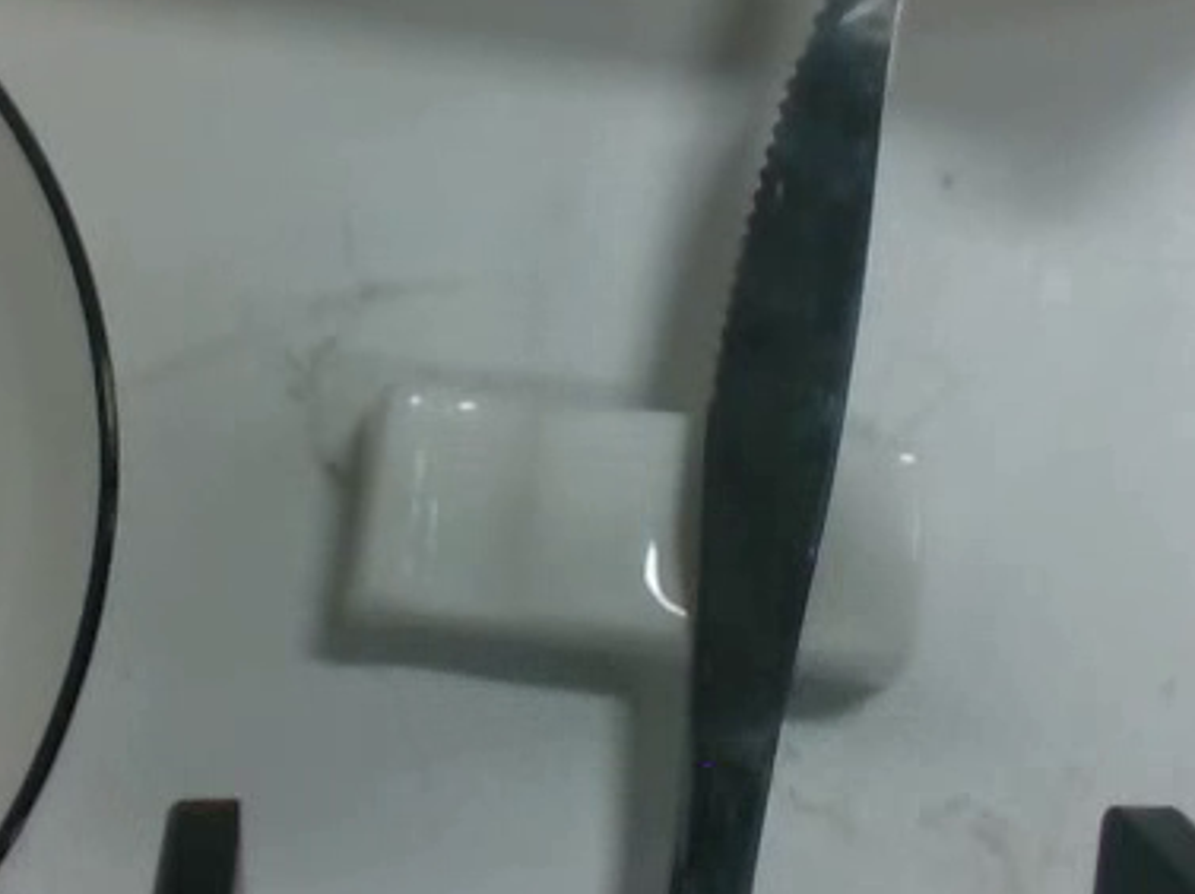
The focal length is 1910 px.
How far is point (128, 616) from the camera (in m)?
0.270
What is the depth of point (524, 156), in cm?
28.5
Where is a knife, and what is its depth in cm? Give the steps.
Position in the image: (781, 385)
Edge pixels: (692, 512), (823, 534)
Apparent span = √((823 − 692)² + (534 − 512)²) = 133 px
Physical span ≈ 1.8 cm
Distance = focal length × physical span ÷ apparent span = 1910 × 1.8 ÷ 133 = 25.8 cm
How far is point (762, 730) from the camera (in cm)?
25.6
